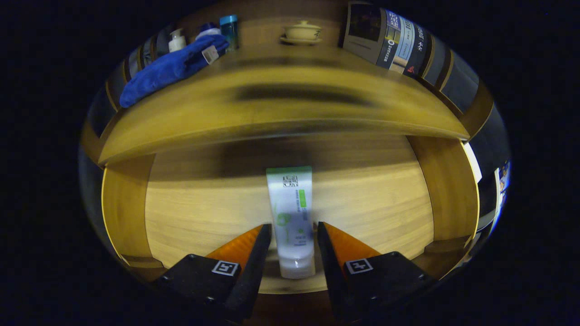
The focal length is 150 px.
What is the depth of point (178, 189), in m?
0.177
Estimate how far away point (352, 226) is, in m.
0.168
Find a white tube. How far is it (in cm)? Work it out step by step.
Position in the image: (288, 179)
Edges: (273, 223), (312, 222)
Apparent size = sqrt((312 - 273)^2 + (223 - 222)^2) = 39 px
Real size: about 4.3 cm
Depth = focal length * real size / apparent size = 150 * 4.3 / 39 = 16.5 cm
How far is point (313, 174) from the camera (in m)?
0.195
